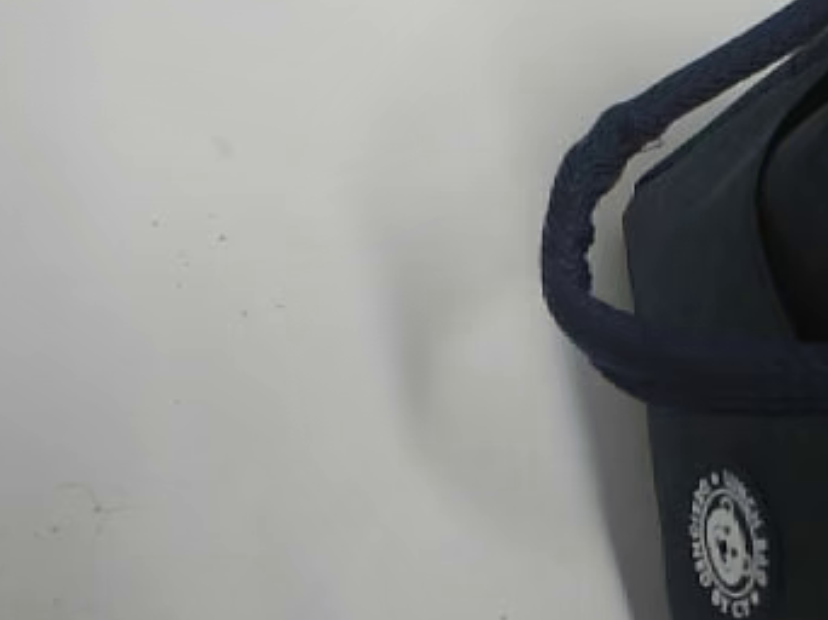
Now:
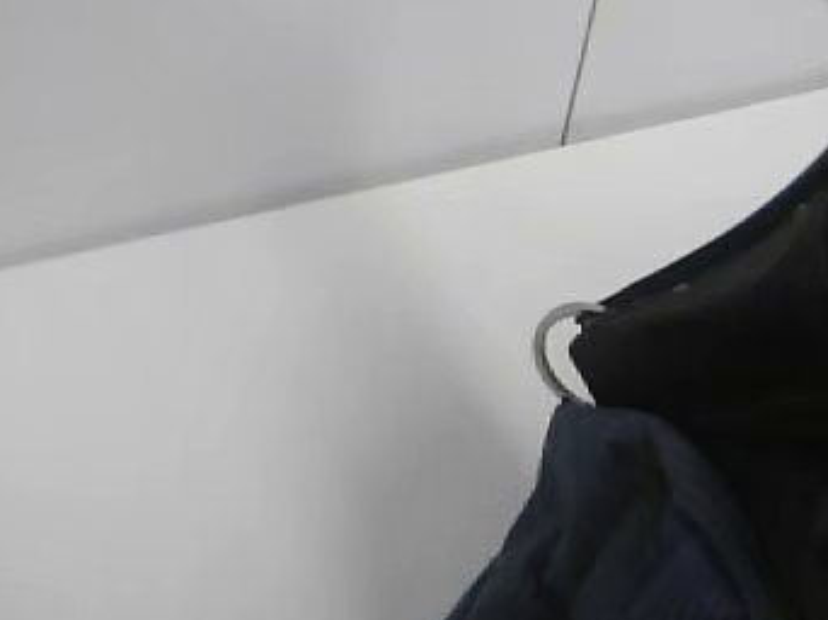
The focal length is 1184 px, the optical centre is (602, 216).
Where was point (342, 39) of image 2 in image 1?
out of view
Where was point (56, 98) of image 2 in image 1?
out of view
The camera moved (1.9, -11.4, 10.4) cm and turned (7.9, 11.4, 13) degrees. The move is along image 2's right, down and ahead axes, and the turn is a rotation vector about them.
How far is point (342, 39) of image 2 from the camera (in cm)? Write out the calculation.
Same point in image 1: out of view, so can't triangulate
Depth: about 52.1 cm
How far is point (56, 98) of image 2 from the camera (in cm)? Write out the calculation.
Same point in image 1: out of view, so can't triangulate
Depth: about 46.5 cm
